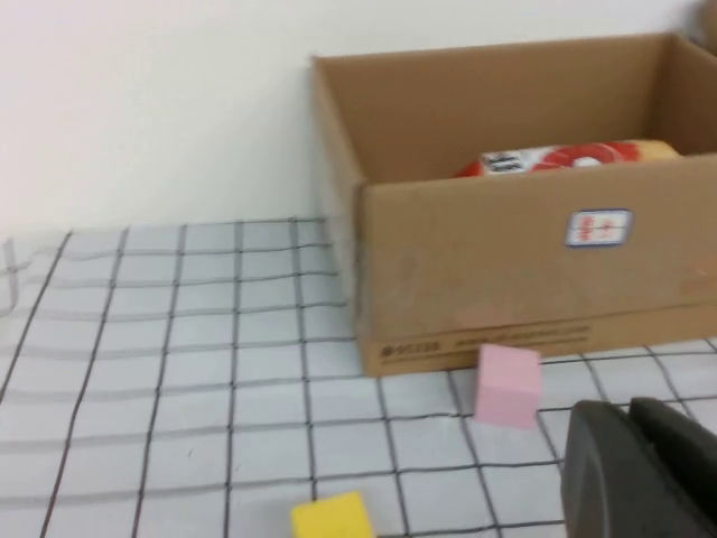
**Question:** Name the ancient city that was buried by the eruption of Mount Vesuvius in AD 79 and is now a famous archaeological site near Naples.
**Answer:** The city was Pompeii.

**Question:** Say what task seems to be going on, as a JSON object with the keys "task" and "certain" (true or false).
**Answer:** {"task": "picking up or moving small coloured blocks on a table", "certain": false}

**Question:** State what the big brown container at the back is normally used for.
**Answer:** Storing or shipping goods

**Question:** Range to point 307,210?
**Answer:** 0.61 metres from the camera.

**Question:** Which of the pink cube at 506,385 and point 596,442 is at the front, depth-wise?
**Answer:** Point 596,442.

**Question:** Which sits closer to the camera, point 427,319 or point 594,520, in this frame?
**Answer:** Point 594,520 is nearer.

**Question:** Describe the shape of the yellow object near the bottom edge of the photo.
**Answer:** Like a cube or block

